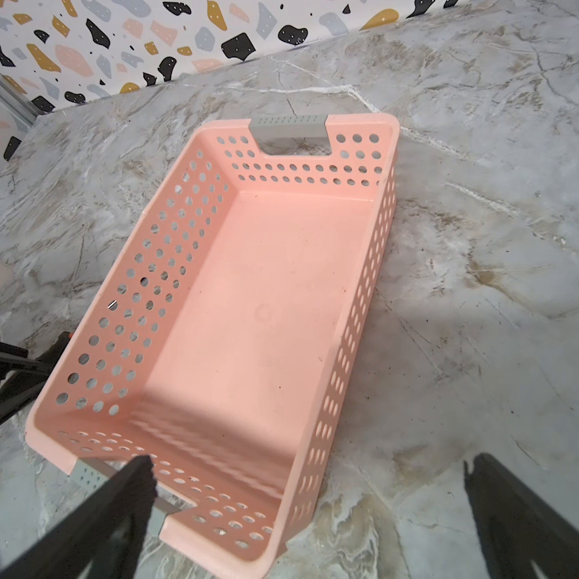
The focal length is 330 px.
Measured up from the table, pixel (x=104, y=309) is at 7.3 cm.
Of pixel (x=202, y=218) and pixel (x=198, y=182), pixel (x=198, y=182) is higher.
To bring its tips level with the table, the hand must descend 15.4 cm.
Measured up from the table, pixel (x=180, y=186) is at 6.7 cm.
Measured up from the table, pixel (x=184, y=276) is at 1.8 cm.
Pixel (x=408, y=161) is 0.0 cm above the table.
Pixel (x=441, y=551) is 0.0 cm above the table.
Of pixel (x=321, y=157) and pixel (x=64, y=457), pixel (x=321, y=157) is lower.
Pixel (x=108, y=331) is 6.2 cm above the table.
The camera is 25.5 cm above the table.
